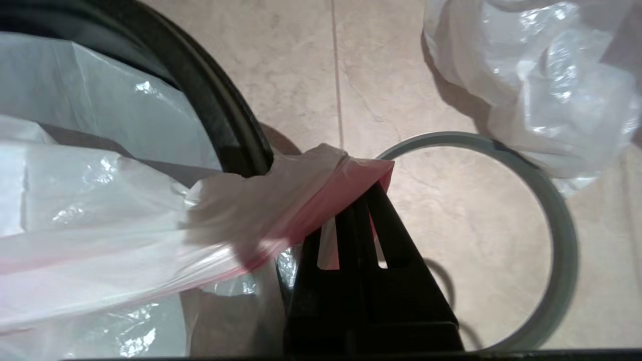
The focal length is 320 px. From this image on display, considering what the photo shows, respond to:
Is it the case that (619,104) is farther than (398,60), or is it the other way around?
(398,60)

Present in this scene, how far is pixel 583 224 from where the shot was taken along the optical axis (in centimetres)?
33.0

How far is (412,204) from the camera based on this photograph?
35.4 centimetres

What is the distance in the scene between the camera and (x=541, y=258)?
1.089ft

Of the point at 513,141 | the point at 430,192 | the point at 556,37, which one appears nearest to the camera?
the point at 556,37

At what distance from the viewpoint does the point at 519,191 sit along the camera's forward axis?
1.123 feet

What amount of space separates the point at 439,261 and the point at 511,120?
0.16m

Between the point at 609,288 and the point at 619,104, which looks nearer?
the point at 619,104

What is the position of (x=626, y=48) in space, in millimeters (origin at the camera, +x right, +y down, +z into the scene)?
(231, -100, 242)

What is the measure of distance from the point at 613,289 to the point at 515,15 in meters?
0.29

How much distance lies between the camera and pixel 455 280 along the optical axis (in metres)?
0.34

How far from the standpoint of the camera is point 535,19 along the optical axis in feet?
0.76

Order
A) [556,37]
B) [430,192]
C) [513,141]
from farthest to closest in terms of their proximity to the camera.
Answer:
[430,192] > [513,141] > [556,37]

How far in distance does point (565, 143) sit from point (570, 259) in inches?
5.49

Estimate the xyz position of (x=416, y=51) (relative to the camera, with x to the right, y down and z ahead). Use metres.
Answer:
(0.110, -0.150, 0.372)

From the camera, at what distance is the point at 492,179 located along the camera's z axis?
0.35m

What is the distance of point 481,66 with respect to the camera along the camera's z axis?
0.26 metres

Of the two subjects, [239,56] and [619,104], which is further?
[239,56]

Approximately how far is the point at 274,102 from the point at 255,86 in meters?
0.03

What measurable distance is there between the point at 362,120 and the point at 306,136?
0.220ft

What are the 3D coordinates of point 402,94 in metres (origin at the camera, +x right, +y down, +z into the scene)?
(0.092, -0.099, 0.369)

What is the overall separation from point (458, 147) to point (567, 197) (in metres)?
0.12

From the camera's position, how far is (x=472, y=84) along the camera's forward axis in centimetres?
29.9
